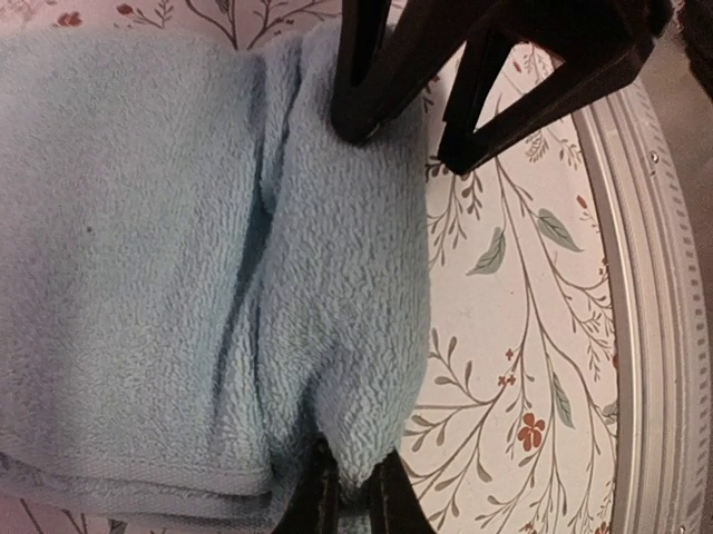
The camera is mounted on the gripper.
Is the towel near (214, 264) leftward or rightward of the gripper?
Left

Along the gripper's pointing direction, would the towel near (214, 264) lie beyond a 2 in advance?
Nope

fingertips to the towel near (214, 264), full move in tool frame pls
1.6 in to the left, 1.7 in up, 1.2 in forward

